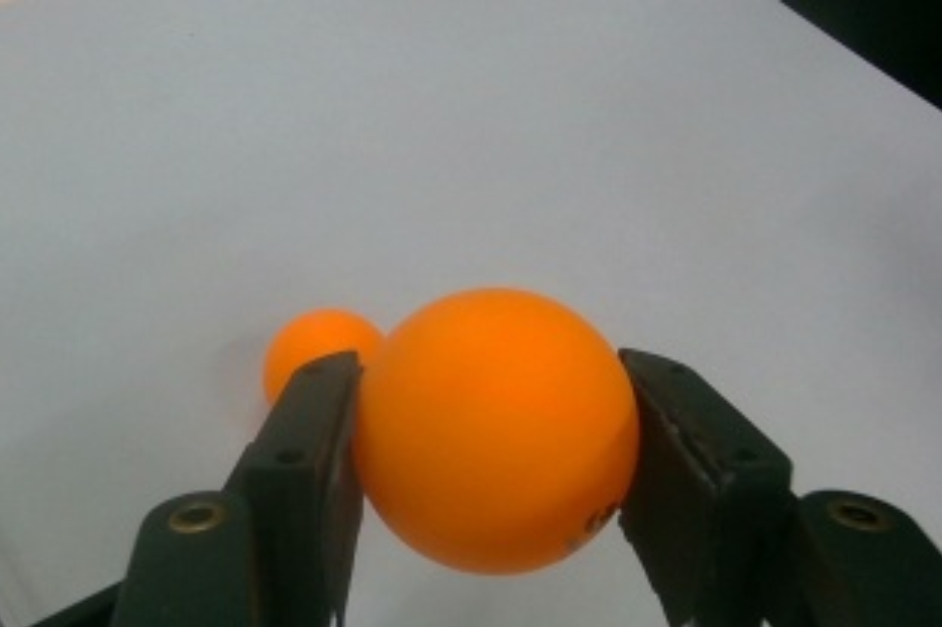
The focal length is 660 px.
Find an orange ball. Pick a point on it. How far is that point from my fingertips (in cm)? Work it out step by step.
Where the fingertips would meet: at (480, 407), depth ≈ 11.4 cm
Orange ball: at (328, 331), depth ≈ 18.7 cm
Ahead = object depth − fingertip depth = 18.7 − 11.4 = 7.3 cm
Right of the fingertips ≈ -3.7 cm
Down from the fingertips ≈ -1.7 cm
Distance = √(ahead² + right² + down²) = √(7.3² + (-3.7)² + (-1.7)²) = 8.4 cm
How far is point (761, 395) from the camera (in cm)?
26.5
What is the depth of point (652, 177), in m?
0.33
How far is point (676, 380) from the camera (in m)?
0.08
